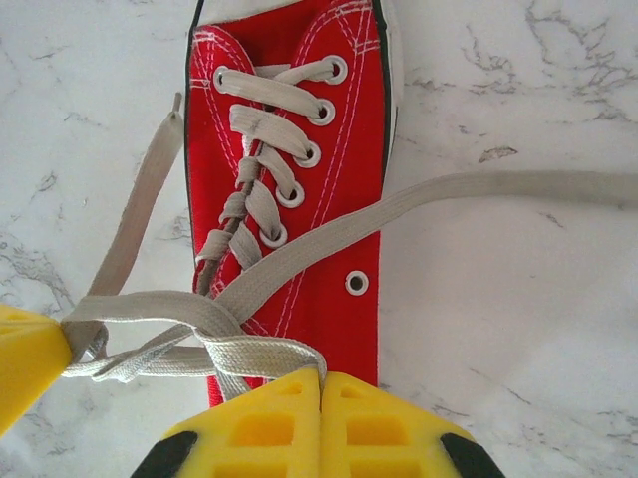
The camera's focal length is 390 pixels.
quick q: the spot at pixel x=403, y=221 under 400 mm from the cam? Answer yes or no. Yes.
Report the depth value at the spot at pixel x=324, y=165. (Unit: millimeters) The spot at pixel x=324, y=165 sits about 132 mm away.
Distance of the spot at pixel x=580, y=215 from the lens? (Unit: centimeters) Estimated at 15.0 cm.
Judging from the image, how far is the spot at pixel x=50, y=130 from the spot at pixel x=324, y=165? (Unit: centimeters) 17.2 cm or so.
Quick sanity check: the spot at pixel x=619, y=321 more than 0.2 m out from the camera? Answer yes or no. No.
